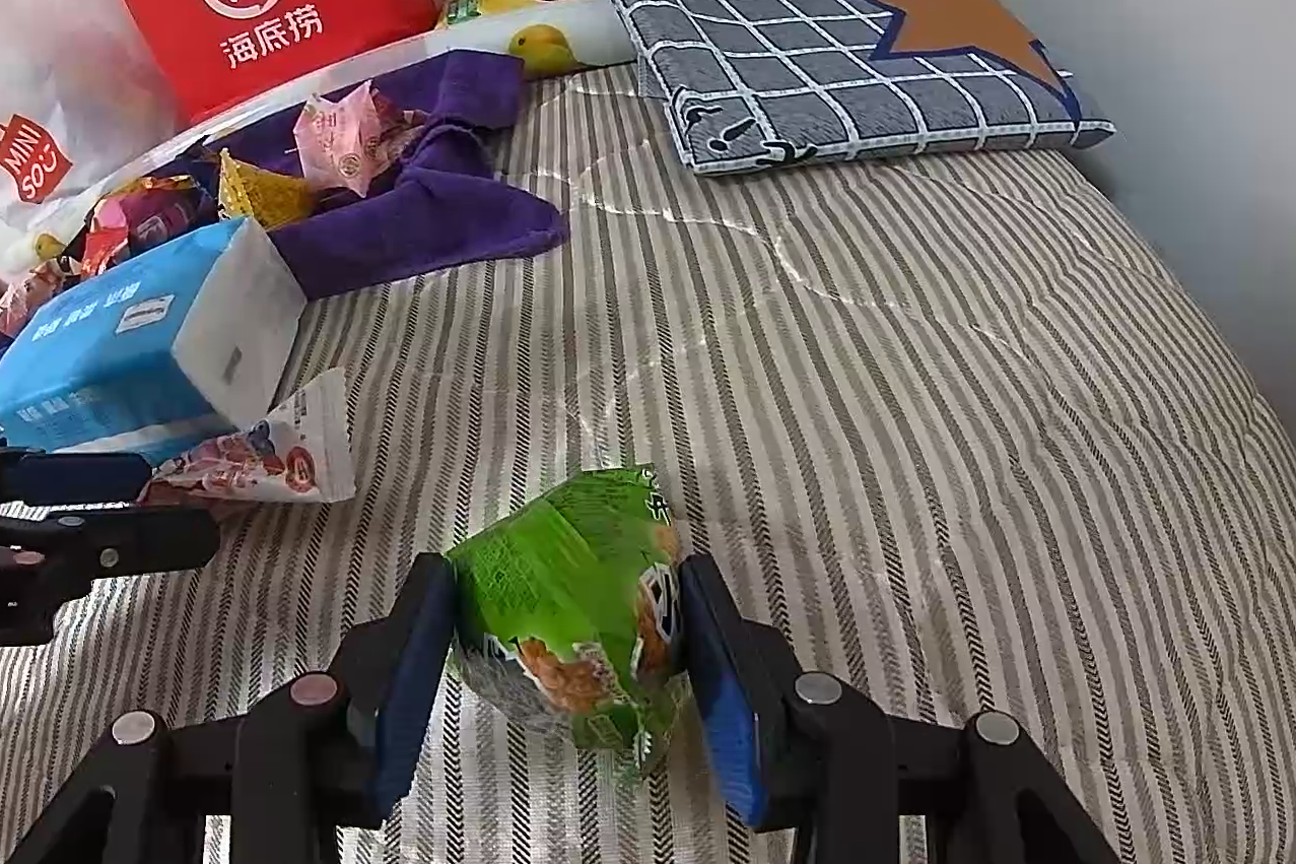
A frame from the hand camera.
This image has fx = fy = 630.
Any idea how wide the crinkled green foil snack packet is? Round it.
About 4 centimeters.

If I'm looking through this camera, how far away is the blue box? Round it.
About 17 centimeters.

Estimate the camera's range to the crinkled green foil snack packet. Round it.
About 10 centimeters.

